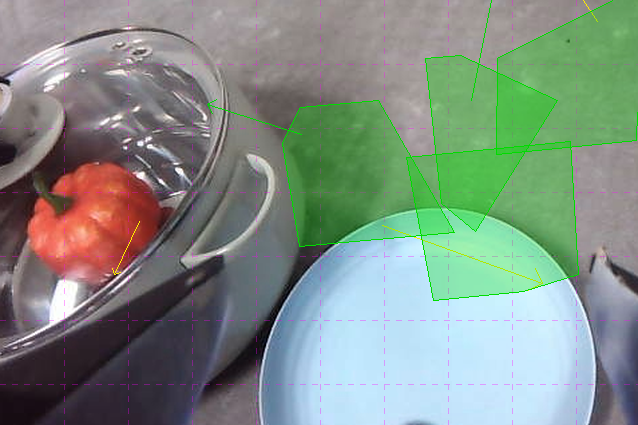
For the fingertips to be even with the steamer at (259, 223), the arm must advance 16.7 cm.
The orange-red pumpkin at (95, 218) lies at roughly 37.8 cm from the camera.
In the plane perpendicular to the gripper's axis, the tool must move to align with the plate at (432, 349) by 1.5 cm right and 17.7 cm down.
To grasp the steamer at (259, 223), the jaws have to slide left.
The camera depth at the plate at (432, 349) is 37.6 cm.
